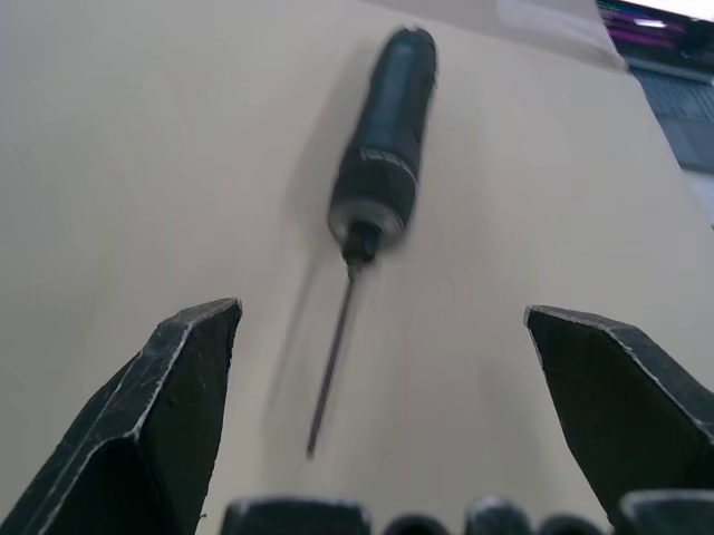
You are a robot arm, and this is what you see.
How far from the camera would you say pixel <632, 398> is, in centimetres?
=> Around 6.8cm
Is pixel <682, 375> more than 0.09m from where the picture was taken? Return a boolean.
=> False
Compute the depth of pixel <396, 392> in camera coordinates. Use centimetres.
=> Around 16.9cm
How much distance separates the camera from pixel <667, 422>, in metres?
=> Around 0.061m
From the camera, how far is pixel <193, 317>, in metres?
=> Around 0.080m
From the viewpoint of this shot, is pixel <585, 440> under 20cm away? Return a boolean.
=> True
